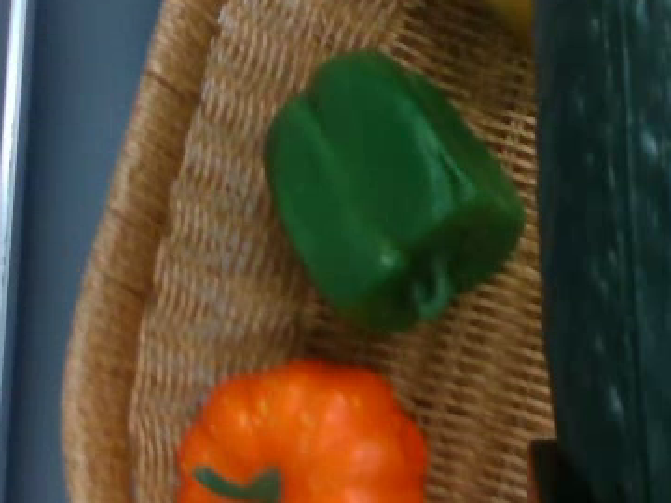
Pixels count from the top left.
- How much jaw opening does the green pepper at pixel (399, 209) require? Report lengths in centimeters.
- 7 centimeters.
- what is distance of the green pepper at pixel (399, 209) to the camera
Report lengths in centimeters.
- 34 centimeters.
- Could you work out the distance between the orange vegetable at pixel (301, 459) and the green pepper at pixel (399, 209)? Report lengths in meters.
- 0.08 meters.
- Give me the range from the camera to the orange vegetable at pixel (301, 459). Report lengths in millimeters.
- 348 millimeters.
